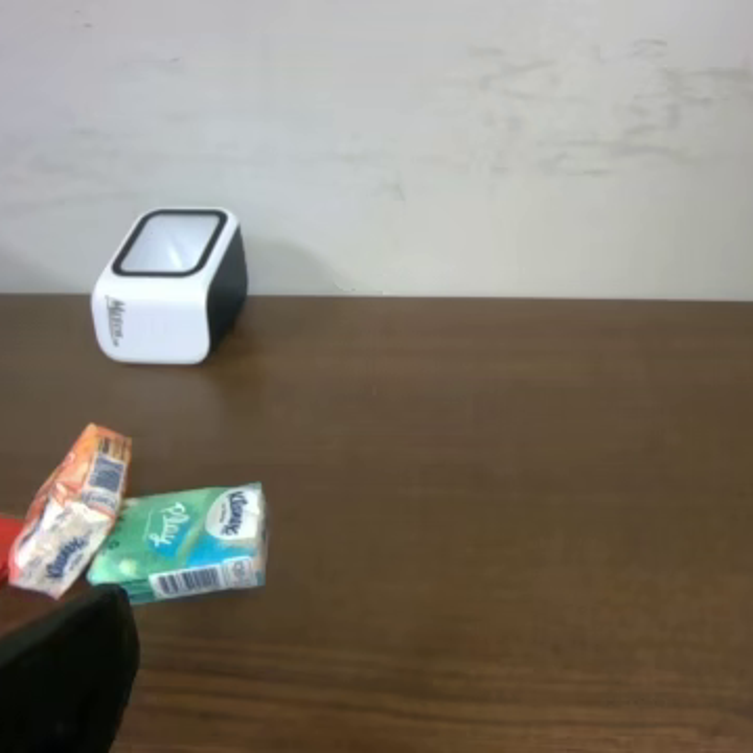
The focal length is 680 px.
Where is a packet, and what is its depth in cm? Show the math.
Position in the image: (185, 551)
Edges: (98, 555), (264, 533)
Apparent size = √((264 − 98)² + (555 − 533)²) = 167 px
Actual size ≈ 7.5 cm
Depth = focal length × actual size ÷ apparent size = 680 × 7.5 ÷ 167 = 30.5 cm
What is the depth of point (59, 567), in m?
0.307
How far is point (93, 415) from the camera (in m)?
0.458
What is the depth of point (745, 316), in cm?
59.3
